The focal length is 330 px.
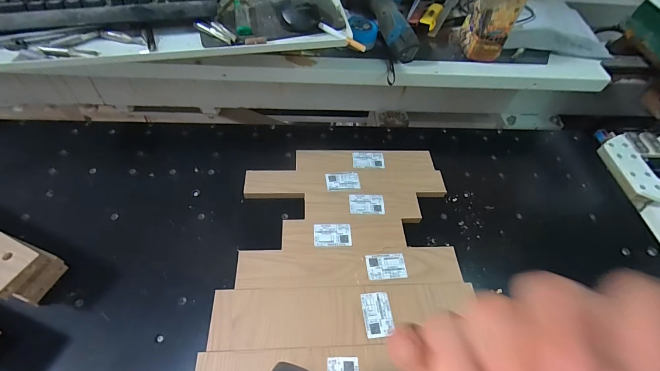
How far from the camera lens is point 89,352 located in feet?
1.426

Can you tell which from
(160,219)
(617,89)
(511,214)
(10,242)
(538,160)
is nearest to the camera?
(10,242)

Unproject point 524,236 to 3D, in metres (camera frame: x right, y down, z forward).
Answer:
(0.346, 0.091, 0.584)

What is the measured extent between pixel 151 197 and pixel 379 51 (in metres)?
0.508

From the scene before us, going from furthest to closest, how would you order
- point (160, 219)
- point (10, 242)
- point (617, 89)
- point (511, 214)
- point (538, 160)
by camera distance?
point (617, 89) → point (538, 160) → point (511, 214) → point (160, 219) → point (10, 242)

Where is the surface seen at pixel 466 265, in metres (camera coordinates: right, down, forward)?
(0.223, 0.132, 0.537)

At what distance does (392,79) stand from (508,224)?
338mm

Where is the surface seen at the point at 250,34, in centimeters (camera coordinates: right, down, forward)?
(-11.7, -22.2, 48.0)

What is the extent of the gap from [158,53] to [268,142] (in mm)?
253

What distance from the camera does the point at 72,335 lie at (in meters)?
0.443

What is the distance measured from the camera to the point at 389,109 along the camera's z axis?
1045 millimetres

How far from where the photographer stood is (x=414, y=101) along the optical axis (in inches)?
40.82

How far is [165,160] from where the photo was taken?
62.5cm

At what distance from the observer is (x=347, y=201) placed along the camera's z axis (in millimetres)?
577

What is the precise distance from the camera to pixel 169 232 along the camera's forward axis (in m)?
0.535

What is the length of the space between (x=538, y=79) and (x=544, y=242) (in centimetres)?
32.2

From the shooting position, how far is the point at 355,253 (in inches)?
20.41

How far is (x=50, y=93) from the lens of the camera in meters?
0.943

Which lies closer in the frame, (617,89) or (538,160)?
(538,160)

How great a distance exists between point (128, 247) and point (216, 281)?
0.156 metres

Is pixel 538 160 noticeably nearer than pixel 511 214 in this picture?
No

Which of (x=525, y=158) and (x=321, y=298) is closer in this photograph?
(x=321, y=298)

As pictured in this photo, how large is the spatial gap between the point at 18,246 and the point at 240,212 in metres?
0.292
